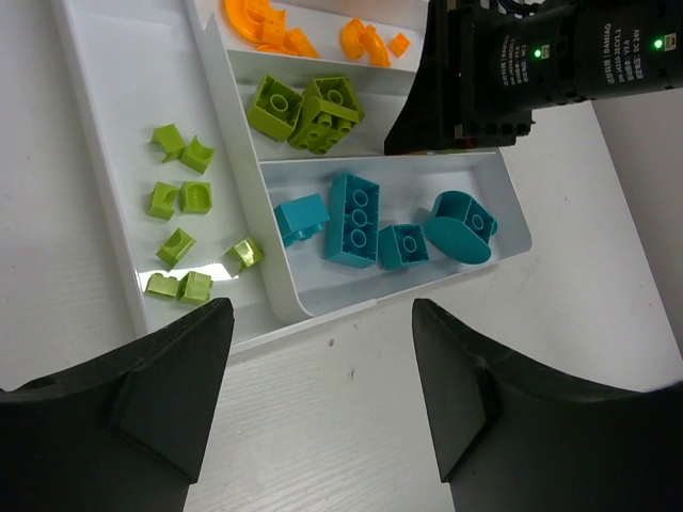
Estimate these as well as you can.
(1) Compare the surface at (16, 362) with the table @ (352, 428): which one is closer to the camera?
Solution: That's the surface at (16, 362).
(2) Tell me the distance from the viewpoint to the surface at (193, 130).
Solution: Looks like 274 mm.
(3) Is the surface at (401, 208) farther from the camera than the surface at (281, 105)?
Solution: Yes.
(4) Is the surface at (107, 40) less than 520 mm away from where the picture was taken?
Solution: Yes.
(5) Depth-wise, the surface at (422, 428) or the surface at (320, 472): which comes first?
Solution: The surface at (320, 472) is closer to the camera.
(6) Could you work out the distance between the table @ (352, 428) and the surface at (422, 428)?
Solution: 63 mm
